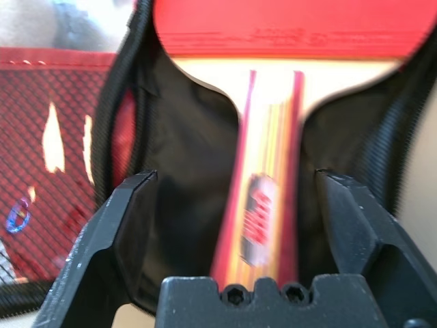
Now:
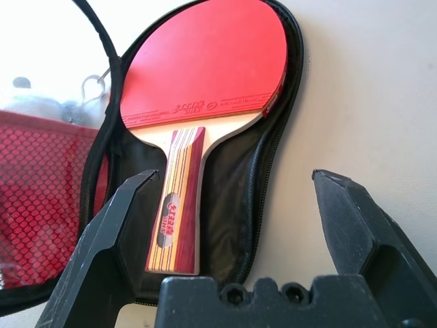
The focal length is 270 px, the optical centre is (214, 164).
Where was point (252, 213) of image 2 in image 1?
hidden
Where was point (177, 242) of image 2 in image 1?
[277, 258]
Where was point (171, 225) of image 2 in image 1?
[263, 228]
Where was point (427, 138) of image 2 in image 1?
out of view
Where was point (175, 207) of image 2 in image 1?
[267, 199]
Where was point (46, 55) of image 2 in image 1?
out of view
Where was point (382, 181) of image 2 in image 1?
out of view
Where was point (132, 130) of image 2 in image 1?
[176, 58]
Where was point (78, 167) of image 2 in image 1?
[89, 104]
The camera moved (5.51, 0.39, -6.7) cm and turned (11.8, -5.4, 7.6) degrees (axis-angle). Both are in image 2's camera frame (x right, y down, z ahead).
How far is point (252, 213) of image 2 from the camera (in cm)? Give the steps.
Same point in image 1: hidden, so can't triangulate
Estimated depth ≈ 15.7 cm
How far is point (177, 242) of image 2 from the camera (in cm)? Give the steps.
Same point in image 1: (277, 258)
Lens distortion: small
Corrected for the turn = (277, 258) rotated by (-11.8, 5.4, -7.6) degrees = (330, 318)
Shift in x = 330 − 177 = 153 px
Pixels from centre = 330 − 214 = 116 px
Depth = (focal length × move right − pixels from centre × move ahead) ÷ shift = (270 × 5.51 − 116 × (-6.7)) ÷ 153 = (1487.7 − (-777.2)) ÷ 153 = 2264.9 ÷ 153 = 14.8 cm
